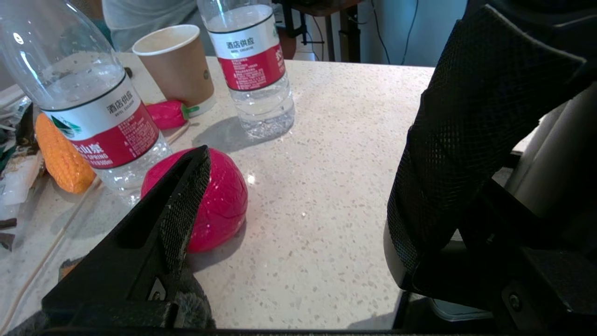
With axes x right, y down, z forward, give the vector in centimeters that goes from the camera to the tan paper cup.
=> (-14.3, -12.4, 34.6)
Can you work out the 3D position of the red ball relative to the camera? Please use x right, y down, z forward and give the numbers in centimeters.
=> (-5.4, 2.3, 21.1)
